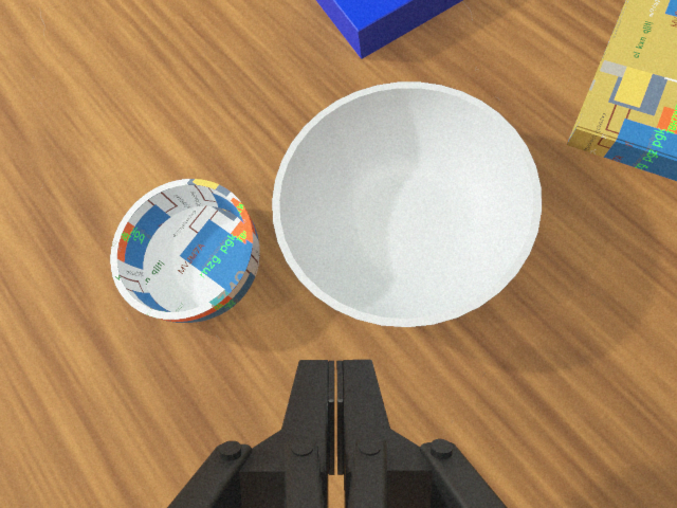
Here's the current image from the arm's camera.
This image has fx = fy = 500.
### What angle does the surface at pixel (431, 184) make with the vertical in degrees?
90°.

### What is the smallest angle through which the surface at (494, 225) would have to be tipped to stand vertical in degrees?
45°.

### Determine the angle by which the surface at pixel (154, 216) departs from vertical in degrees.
9°.

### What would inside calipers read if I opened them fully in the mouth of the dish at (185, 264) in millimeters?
56 mm.

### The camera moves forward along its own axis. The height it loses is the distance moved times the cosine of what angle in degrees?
20°.

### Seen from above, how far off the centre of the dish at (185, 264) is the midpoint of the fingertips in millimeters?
93 mm.

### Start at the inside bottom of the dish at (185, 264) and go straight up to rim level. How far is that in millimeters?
18 mm.

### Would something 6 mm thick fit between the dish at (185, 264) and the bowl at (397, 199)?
Yes.

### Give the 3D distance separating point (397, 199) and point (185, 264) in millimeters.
100 mm.

